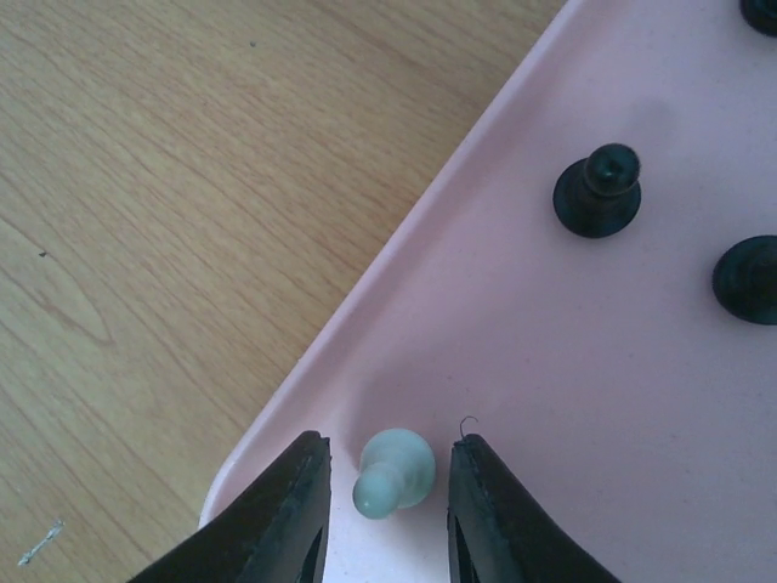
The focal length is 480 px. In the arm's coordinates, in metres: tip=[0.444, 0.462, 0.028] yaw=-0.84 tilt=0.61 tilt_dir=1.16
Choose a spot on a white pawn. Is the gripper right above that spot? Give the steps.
White pawn: pixel (397, 467)
Spot straight below the gripper: (394, 459)
Error right in the image ≈ 0.002 m
Error up in the image ≈ -0.001 m
Image right, in the arm's axes = (cos(yaw), sin(yaw)) = (cos(-0.84), sin(-0.84)) = (0.667, -0.745)
Image up, in the arm's axes = (-sin(yaw), cos(yaw)) = (0.745, 0.667)
Move = error right · image right + error up · image up = 0.002 · (0.667, -0.745) + (-0.001) · (0.745, 0.667) = (0.001, -0.002) m
Target = tip + move = (0.444, 0.462) + (0.001, -0.002) = (0.445, 0.460) m
Distance to move = √(0.001² + (-0.002)²) = 0.002 m
Lined up (within 0.02 m)? 0.002 < 0.02, so yes
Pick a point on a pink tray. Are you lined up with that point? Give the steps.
Pink tray: pixel (622, 394)
Spot straight below the gripper: (394, 459)
Error right in the image ≈ 0.044 m
Error up in the image ≈ 0.014 m
Image right, in the arm's axes = (cos(yaw), sin(yaw)) = (cos(-0.84), sin(-0.84)) = (0.667, -0.745)
Image up, in the arm's axes = (-sin(yaw), cos(yaw)) = (0.745, 0.667)
Move = error right · image right + error up · image up = 0.044 · (0.667, -0.745) + 0.014 · (0.745, 0.667) = (0.040, -0.023) m
Target = tip + move = (0.444, 0.462) + (0.040, -0.023) = (0.484, 0.439) m
Distance to move = √(0.040² + (-0.023)²) = 0.046 m
Lined up (within 0.02 m)? 0.046 ≥ 0.02, so no
